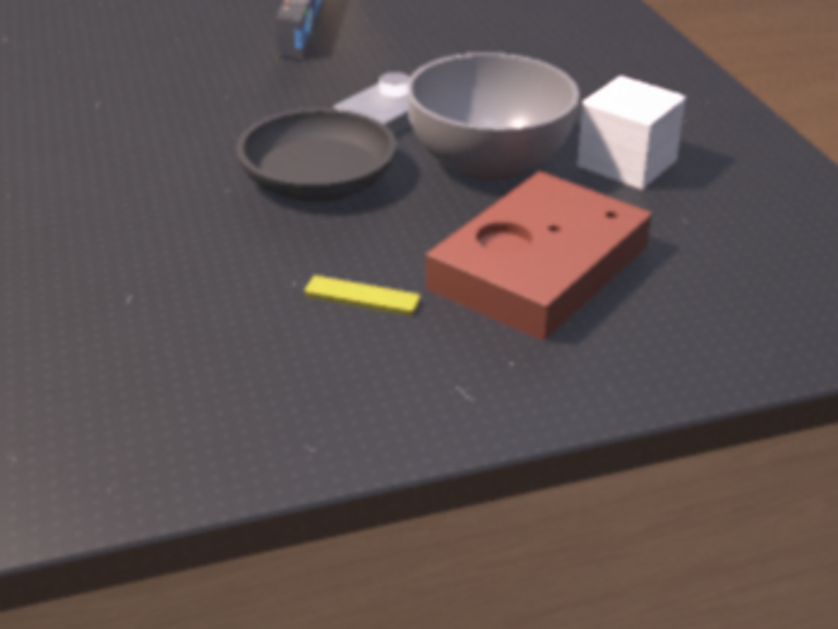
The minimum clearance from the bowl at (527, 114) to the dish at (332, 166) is 1.7 cm.
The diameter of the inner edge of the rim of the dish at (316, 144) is 11.3 cm.
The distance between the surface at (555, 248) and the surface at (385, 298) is 12.1 cm.
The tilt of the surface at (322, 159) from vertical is 90 deg.
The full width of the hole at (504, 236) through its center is 4.0 cm.
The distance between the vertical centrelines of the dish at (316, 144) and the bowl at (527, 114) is 14.0 cm.
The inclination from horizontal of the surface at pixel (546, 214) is 1 deg.
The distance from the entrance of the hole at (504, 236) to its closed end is 1.0 cm.
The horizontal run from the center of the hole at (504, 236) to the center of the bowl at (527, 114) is 16.0 cm.
